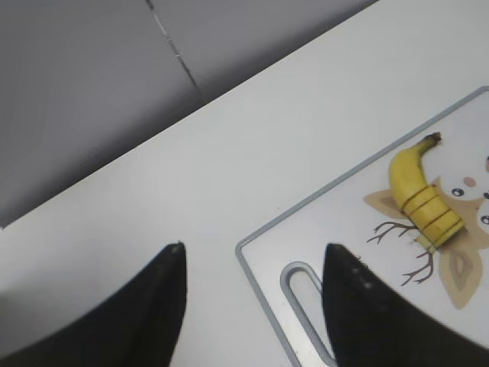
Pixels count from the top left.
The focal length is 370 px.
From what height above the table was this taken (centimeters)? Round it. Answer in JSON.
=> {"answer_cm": 41}
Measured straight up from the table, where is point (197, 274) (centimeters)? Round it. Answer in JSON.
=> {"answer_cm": 0}
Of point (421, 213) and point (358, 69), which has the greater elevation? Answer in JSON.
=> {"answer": "point (421, 213)"}
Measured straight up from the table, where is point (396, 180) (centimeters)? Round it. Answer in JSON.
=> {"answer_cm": 3}
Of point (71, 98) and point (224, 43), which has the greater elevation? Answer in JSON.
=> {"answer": "point (71, 98)"}
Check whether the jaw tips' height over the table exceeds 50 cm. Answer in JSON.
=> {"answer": false}
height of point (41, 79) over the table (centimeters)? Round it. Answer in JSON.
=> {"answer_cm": 16}
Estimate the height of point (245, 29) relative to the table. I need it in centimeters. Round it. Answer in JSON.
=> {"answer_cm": 6}
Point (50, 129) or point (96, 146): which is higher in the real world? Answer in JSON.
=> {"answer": "point (50, 129)"}
